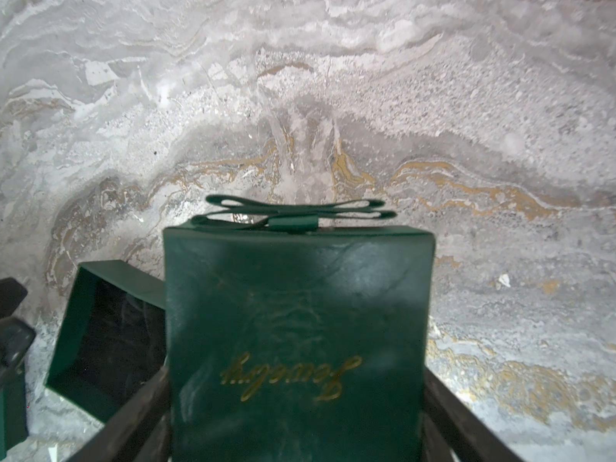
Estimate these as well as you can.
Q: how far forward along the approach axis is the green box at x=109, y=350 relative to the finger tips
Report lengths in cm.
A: roughly 6 centimeters
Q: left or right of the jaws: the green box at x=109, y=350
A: left
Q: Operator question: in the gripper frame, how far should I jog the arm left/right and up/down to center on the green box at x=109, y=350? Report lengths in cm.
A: left 13 centimeters, down 7 centimeters
